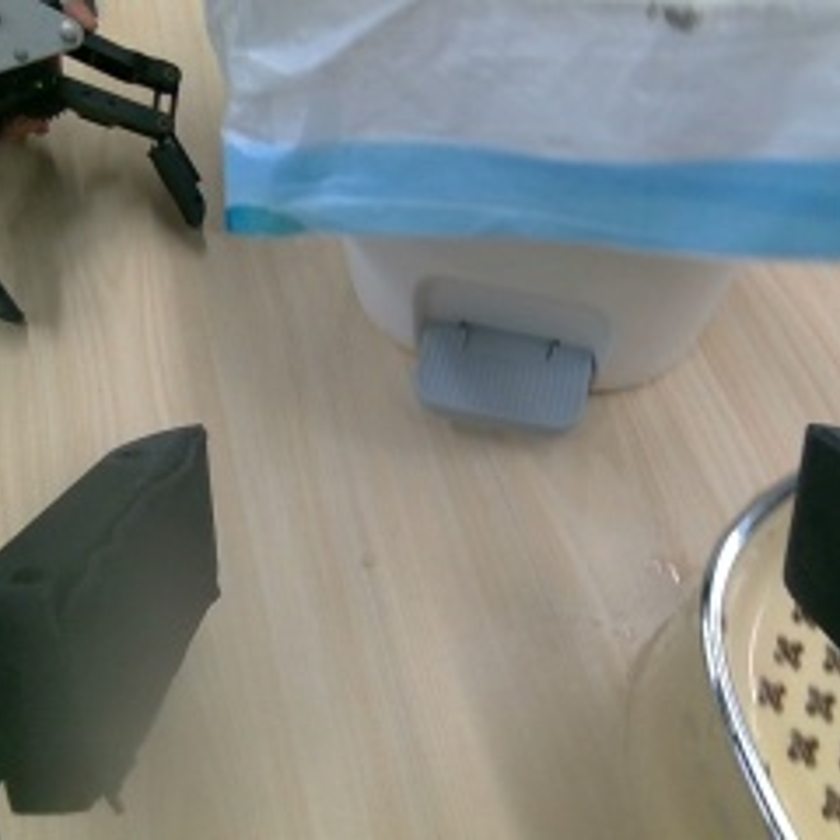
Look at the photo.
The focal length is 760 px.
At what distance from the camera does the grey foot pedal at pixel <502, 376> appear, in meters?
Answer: 0.300
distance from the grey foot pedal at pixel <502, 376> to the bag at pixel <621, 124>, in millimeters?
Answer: 160
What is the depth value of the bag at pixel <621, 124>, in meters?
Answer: 0.145
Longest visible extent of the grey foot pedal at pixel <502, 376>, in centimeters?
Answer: 6.6
